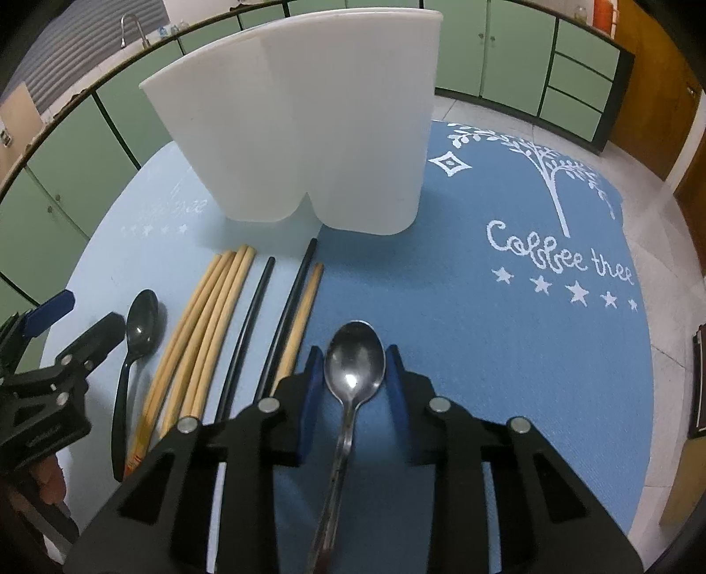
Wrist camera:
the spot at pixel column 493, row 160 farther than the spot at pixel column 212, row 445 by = 127 mm
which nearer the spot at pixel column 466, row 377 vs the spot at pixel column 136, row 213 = The spot at pixel column 466, row 377
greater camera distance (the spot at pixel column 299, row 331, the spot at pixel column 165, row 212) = The spot at pixel column 165, row 212
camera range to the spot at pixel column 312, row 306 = 144 mm
